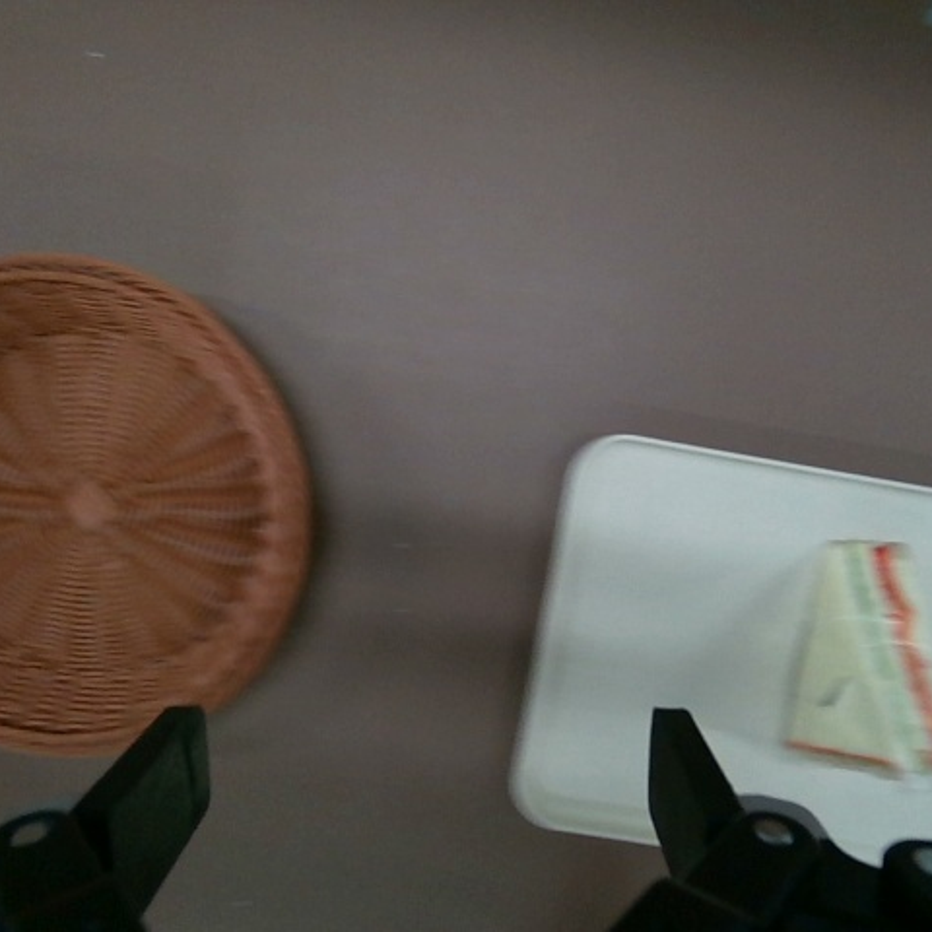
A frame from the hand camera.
(1) How much approach distance remains between the fingertips and the tray located at [639, 641]?
Solution: 0.312 m.
(2) Identify whether the tray located at [639, 641] is left or right of the gripper in the image.
Solution: Right.
